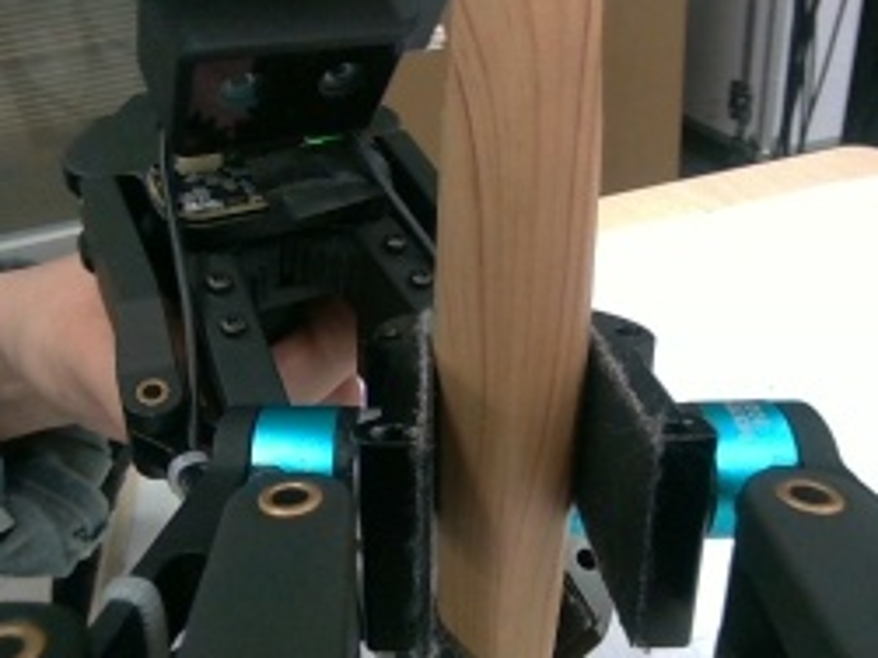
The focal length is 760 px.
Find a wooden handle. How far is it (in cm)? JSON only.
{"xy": [522, 113], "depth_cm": 7.4}
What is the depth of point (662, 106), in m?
1.858
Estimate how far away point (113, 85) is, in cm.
234.8
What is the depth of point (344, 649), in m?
0.051
